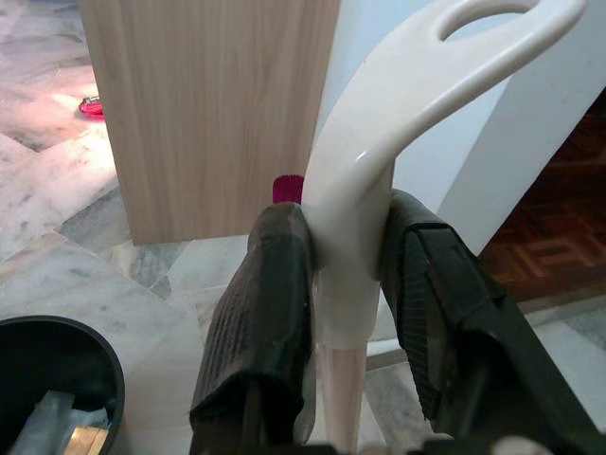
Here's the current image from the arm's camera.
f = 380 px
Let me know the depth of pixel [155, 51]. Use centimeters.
67.4 cm
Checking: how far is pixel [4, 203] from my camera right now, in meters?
1.020 m
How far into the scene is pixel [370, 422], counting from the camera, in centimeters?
76.0 cm
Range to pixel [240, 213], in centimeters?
99.7 cm
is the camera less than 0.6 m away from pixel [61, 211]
No
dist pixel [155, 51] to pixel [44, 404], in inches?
24.4 in
